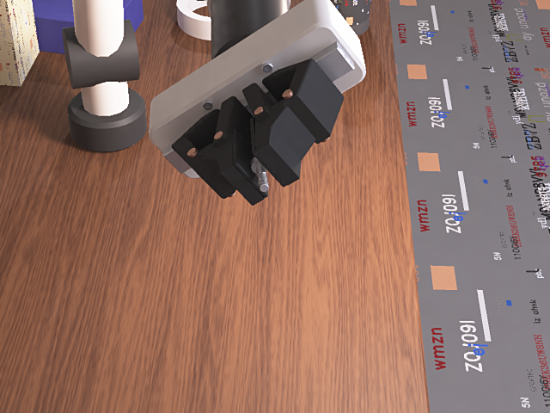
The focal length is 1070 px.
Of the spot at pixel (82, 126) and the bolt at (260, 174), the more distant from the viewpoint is the spot at pixel (82, 126).
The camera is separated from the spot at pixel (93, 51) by 98.5 centimetres.
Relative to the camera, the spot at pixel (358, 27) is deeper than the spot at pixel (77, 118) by 19.2 centimetres.
